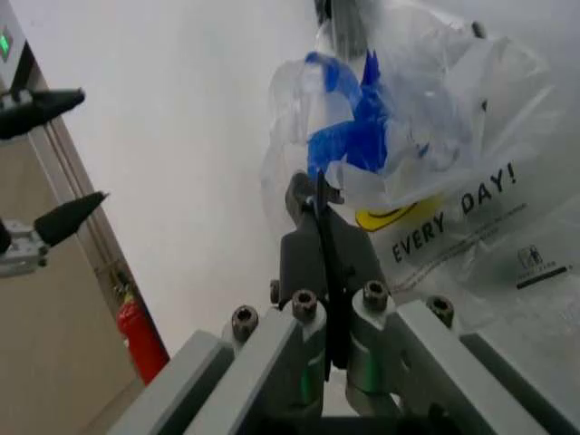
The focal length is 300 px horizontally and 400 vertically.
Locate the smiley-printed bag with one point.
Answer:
(435, 181)

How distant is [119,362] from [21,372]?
478mm

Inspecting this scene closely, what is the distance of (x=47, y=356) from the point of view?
5.118ft

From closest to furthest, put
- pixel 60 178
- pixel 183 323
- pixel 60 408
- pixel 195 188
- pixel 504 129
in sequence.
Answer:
pixel 504 129 < pixel 195 188 < pixel 183 323 < pixel 60 408 < pixel 60 178

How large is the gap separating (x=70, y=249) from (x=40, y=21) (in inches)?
55.17

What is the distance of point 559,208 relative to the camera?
0.301 m

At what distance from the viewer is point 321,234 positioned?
0.128 metres

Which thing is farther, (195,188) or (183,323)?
(183,323)

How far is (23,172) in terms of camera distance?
1655 mm

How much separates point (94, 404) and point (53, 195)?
969 millimetres

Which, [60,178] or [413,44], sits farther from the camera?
[60,178]

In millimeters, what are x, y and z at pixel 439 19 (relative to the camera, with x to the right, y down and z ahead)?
(172, -171, 332)

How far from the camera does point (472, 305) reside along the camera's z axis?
0.357 metres

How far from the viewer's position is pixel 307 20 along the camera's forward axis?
43.8 cm

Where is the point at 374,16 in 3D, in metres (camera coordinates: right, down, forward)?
(0.105, -0.185, 0.357)

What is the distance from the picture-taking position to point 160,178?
0.675 metres

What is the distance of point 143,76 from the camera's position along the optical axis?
614 millimetres

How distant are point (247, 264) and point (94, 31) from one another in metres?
0.511
